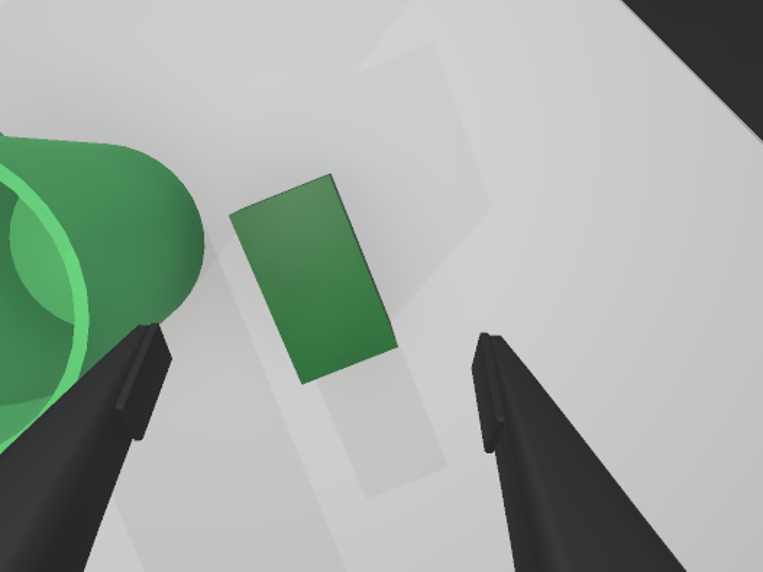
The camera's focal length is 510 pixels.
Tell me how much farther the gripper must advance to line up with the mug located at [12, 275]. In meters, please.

about 0.064 meters

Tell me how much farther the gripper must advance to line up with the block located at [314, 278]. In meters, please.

about 0.054 meters

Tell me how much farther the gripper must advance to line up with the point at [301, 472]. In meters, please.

about 0.029 meters

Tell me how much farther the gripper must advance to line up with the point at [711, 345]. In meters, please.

about 0.069 meters

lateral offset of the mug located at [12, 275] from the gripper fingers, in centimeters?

left by 12.4 centimeters

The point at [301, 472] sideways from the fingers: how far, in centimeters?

left by 1.6 centimeters

